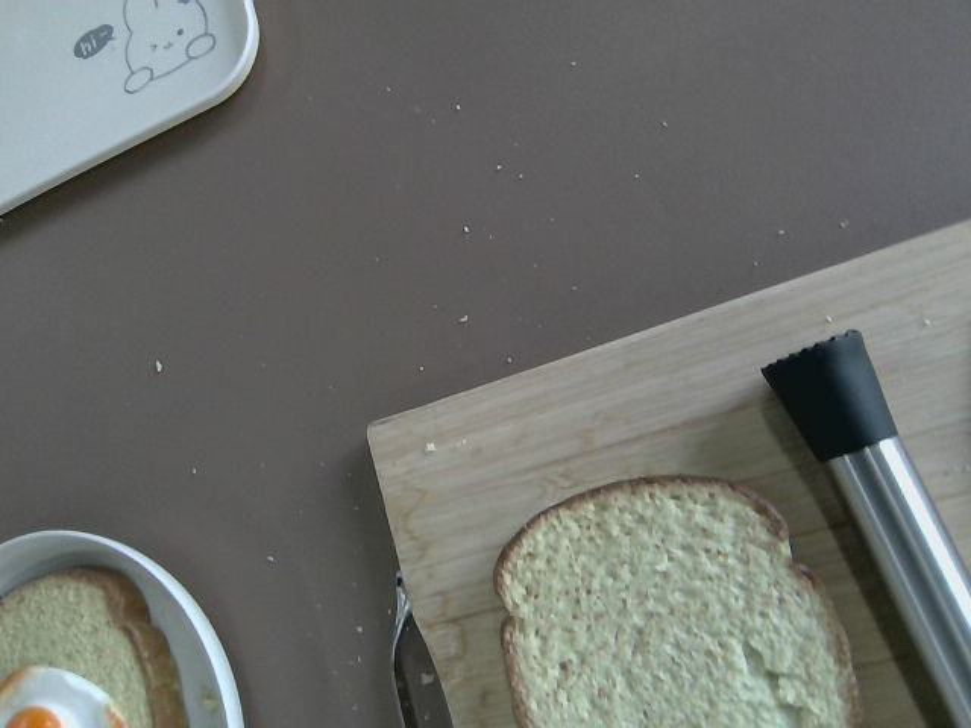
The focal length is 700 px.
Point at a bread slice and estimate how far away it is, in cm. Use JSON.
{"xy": [659, 599], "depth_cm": 23.6}
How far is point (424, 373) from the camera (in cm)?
31.1
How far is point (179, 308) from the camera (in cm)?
35.7
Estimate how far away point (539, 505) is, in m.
0.271
